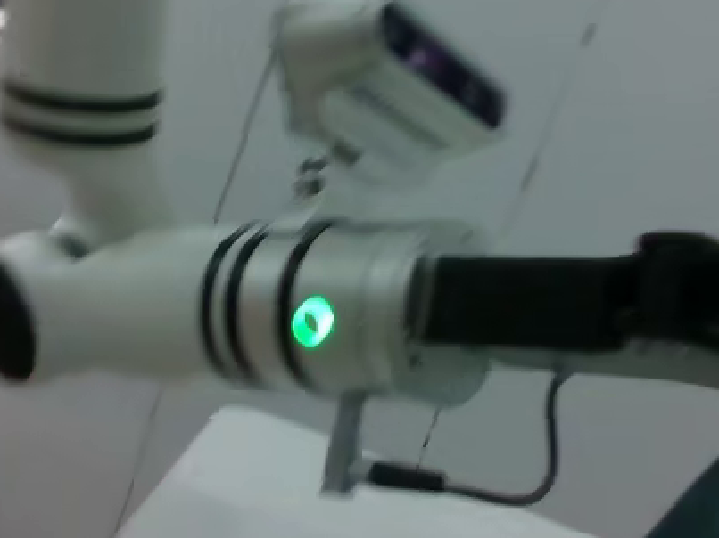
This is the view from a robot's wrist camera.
> What's the z-distance of the point at 596,63 from the camera, in feet? No need to be exact. Return JSON.
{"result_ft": 4}
> Please report the distance between the lens and the point at 77,462. (Unit: feet) No need to be exact. Return JSON.
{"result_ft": 5}
> What's the camera's distance to the point at 79,449, in feet? No need to be exact. Return JSON.
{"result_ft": 5}
> I'd like the distance from the camera to the point at 272,132. (Unit: feet) No need to be exact. Return JSON.
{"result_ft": 4}
> Quick one: depth of the point at 512,54, in feet? No need to be exact. Return JSON.
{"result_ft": 4}
> Estimate depth: the point at 257,476. (Unit: feet) No need to be exact. Return JSON.
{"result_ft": 2}
> So how far away from us is the point at 257,129 in this picture, in feet? No need to be exact. Return JSON.
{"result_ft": 4}
> How much distance lies between the point at 272,132 and the point at 257,476, point to point, in feet? No need to be exact. Return JSON.
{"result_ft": 3}
